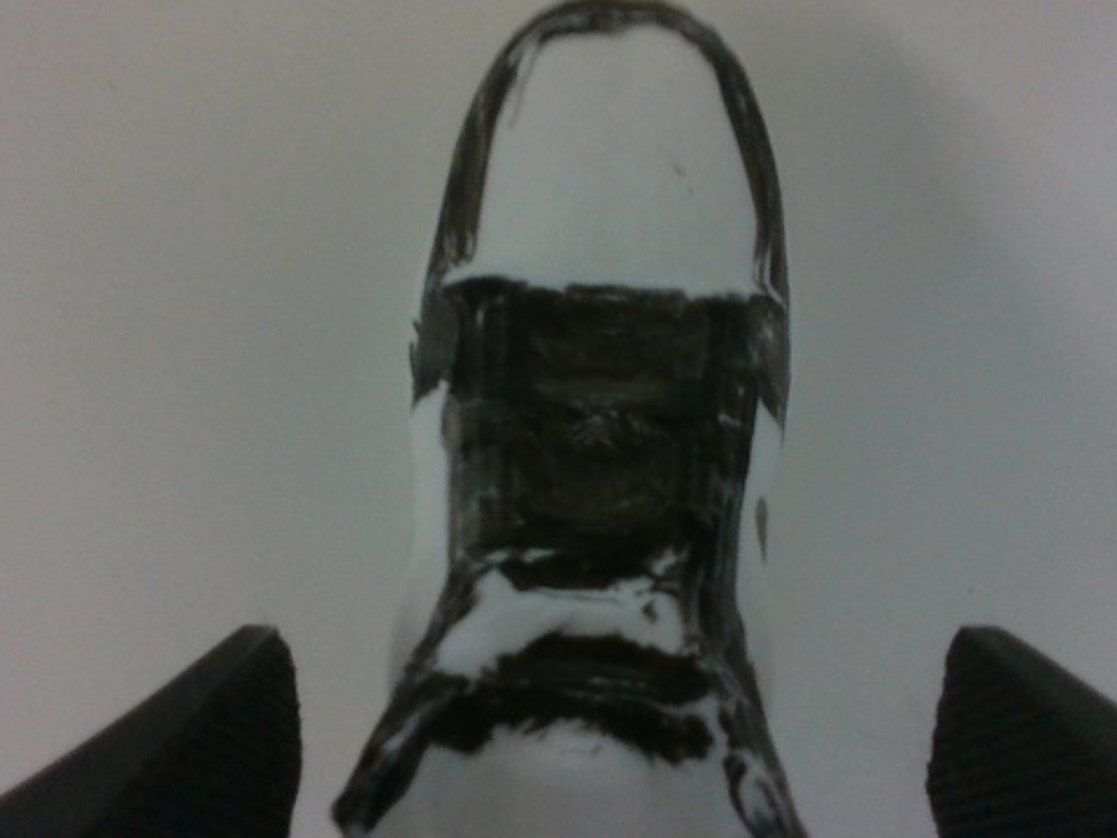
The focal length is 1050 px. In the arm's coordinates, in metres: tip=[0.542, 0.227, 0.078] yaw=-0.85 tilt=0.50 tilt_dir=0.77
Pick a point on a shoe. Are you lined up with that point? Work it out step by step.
Shoe: at (603, 443)
Where the gripper would land: (624, 697)
Offset right in the picture ≈ -0.003 m
Offset up in the picture ≈ 0.027 m
Picture right, in the arm's axes = (cos(yaw), sin(yaw)) = (cos(-0.85), sin(-0.85)) = (0.660, -0.751)
Picture up, in the arm's axes = (-sin(yaw), cos(yaw)) = (0.751, 0.660)
Move = offset right * picture right + offset up * picture up = -0.003 * (0.660, -0.751) + 0.027 * (0.751, 0.660) = (0.018, 0.020) m
Target = tip + move = (0.542, 0.227) + (0.018, 0.020) = (0.560, 0.247) m
Length of the move = sqrt(0.018^2 + 0.020^2) = 0.027 m
Lined up (within 0.02 m)? 0.027 >= 0.02, so no
